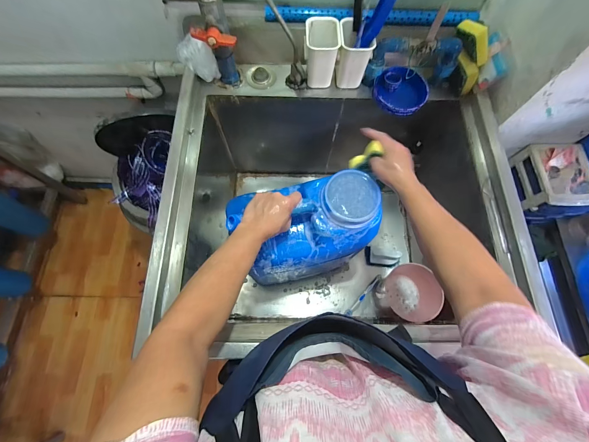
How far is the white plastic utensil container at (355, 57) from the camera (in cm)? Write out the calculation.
Opposite edges: (351, 18), (344, 89)
True span parallel to the image plane ≈ 16.3 cm
Span in pixels = √((351 - 344)² + (89 - 18)²) = 71 px
Focal length ≈ 270 px
Distance = focal length · true span / span in pixels = 270 · 16.3 / 71 = 62.0 cm
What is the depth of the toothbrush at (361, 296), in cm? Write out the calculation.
Opposite edges: (380, 276), (347, 315)
True span parallel to the image plane ≈ 16.7 cm
Span in pixels = √((380 - 347)² + (315 - 276)²) = 51 px
Distance = focal length · true span / span in pixels = 270 · 16.7 / 51 = 88.4 cm
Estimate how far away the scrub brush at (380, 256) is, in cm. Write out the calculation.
Opposite edges: (364, 254), (400, 261)
True span parallel to the image plane ≈ 11.8 cm
Span in pixels = √((400 - 364)² + (261 - 254)²) = 37 px
Distance = focal length · true span / span in pixels = 270 · 11.8 / 37 = 86.1 cm
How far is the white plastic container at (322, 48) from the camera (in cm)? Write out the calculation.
Opposite edges: (322, 16), (322, 88)
True span parallel to the image plane ≈ 16.2 cm
Span in pixels = 88 - 16 = 72 px
Distance = focal length · true span / span in pixels = 270 · 16.2 / 72 = 60.8 cm
